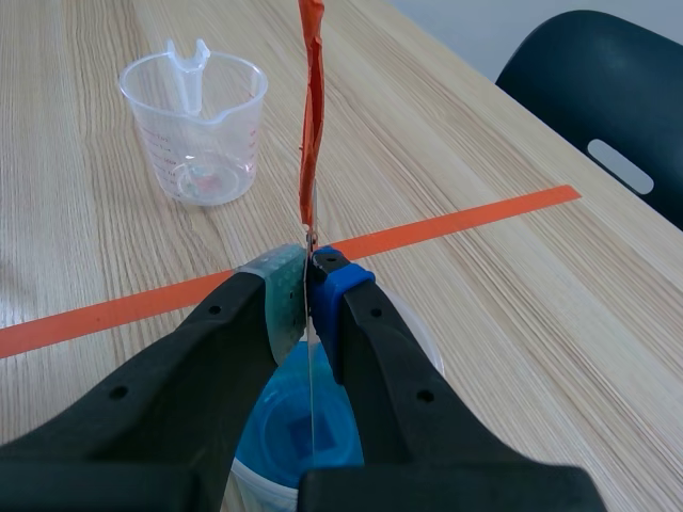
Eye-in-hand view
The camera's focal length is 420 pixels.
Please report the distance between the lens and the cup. That's 25.5 centimetres.
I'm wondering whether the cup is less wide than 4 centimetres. No.
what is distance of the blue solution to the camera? Looks like 21.9 centimetres.
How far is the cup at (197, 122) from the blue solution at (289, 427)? My estimate is 18.6 centimetres.
